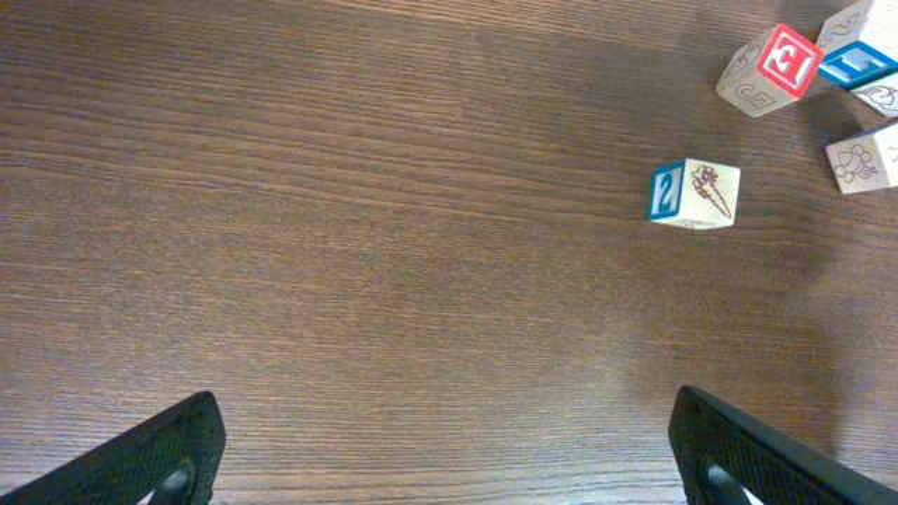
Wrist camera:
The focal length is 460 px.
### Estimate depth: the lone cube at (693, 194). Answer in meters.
0.227

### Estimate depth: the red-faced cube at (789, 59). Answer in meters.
0.235

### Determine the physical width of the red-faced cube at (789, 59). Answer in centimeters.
4.4

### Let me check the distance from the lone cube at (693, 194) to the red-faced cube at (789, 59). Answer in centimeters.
9.1

